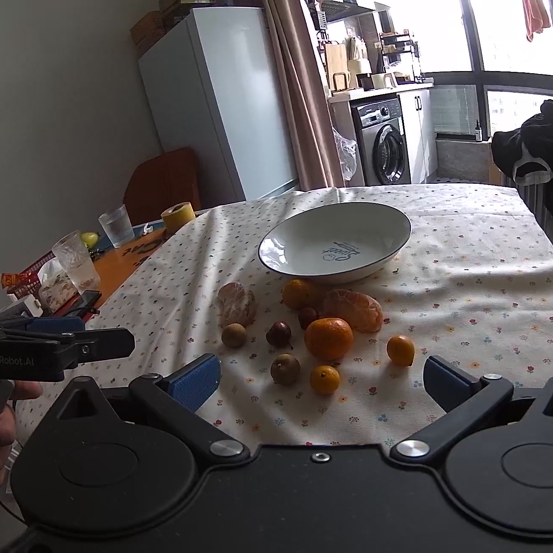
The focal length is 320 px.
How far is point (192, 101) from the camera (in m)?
1.070
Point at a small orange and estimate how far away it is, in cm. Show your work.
Position in the image: (324, 379)
Opposite edges: (309, 380), (339, 380)
Apparent size = 339 - 309 = 30 px
Real size ~ 2.5 cm
Depth = focal length * real size / apparent size = 320 * 2.5 / 30 = 26.7 cm
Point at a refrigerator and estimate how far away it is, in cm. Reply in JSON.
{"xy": [210, 77], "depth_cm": 95.3}
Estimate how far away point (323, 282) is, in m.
0.362
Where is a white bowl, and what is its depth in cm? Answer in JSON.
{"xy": [336, 243], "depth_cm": 47.1}
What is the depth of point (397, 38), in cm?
221.3
